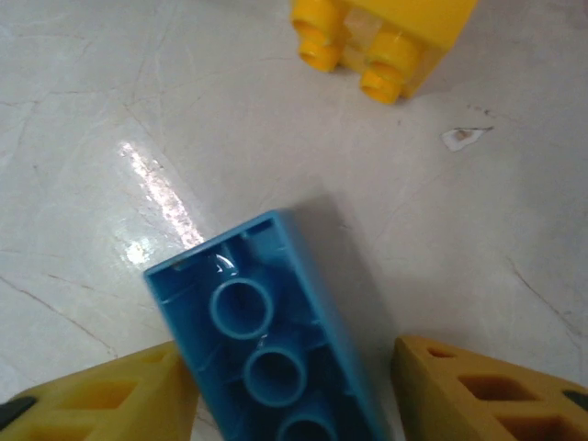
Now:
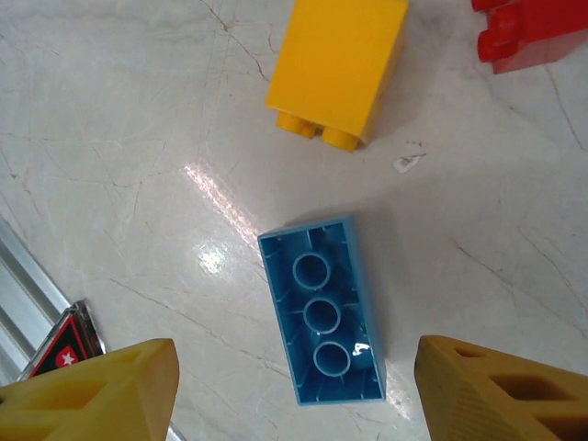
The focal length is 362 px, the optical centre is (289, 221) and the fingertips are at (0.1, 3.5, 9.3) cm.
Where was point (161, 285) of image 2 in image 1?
[45, 271]
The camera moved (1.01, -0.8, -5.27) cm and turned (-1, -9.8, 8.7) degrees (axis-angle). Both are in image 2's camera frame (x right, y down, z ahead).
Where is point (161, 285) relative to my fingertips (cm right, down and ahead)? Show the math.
Same point in image 1: (45, 271)
Lens distortion: small
Corrected for the turn = (45, 271) rotated by (1, 9.8, -8.7) degrees = (135, 289)
Parallax in x = 135 - 161 = -26 px
Pixels from centre = 135 - 289 = -154 px
Depth = (focal length × move right - pixels from centre × move ahead) / parallax = (362 × 1.01 - (-154) × (-5.27)) / (-26) = (365.62 - 811.58) / (-26) = -445.96 / (-26) = 17.2 cm
Right of the camera = (x - centre x) × depth / focal length = (161 - 289) × 17.2 / 362 = -6.1 cm
Down from the camera = (y - centre y) × depth / focal length = (285 - 221) × 17.2 / 362 = 3.0 cm
From the fingertips = (right, down, depth) - fingertips = (-6.1, 3.0, 17.2) - (0.1, 3.5, 9.3) = (-6.2, -0.5, 7.9) cm
If I closed now, would that point be between the fingertips? no
